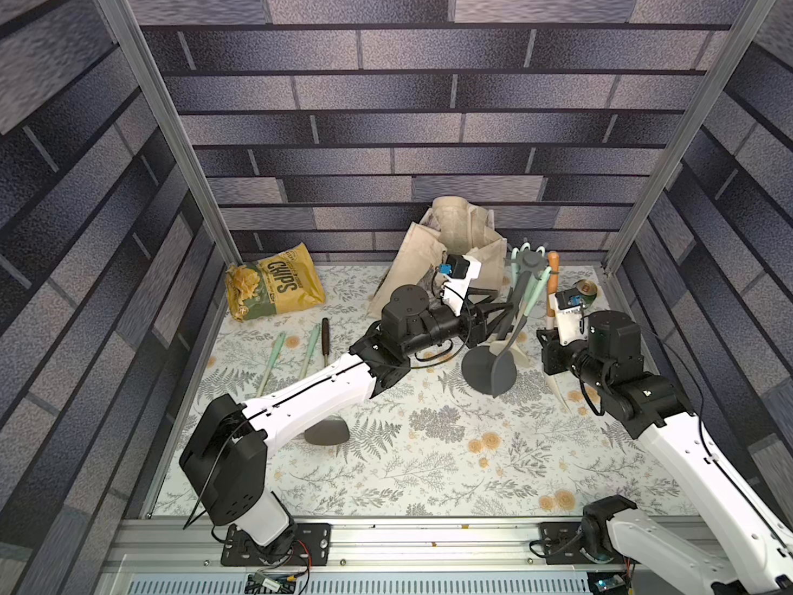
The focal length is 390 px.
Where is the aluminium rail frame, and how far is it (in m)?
(433, 565), 0.751 m
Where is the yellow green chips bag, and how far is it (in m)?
(289, 279), 1.097 m
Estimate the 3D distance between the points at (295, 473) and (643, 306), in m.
1.022
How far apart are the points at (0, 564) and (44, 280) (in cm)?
40.0
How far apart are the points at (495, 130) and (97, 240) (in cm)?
86.5
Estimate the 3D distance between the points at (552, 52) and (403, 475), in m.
0.950
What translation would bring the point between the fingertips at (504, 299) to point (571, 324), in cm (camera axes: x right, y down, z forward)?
10.7, 4.1, -2.2
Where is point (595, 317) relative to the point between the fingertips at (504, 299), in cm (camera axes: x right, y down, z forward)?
11.1, 2.7, -9.9
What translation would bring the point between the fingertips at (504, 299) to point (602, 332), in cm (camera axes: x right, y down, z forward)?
10.9, 4.8, -12.3
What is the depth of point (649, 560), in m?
0.569
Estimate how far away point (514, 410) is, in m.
0.930
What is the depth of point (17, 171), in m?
0.554
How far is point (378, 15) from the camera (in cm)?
77.1
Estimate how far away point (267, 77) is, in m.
0.848
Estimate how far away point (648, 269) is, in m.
1.093
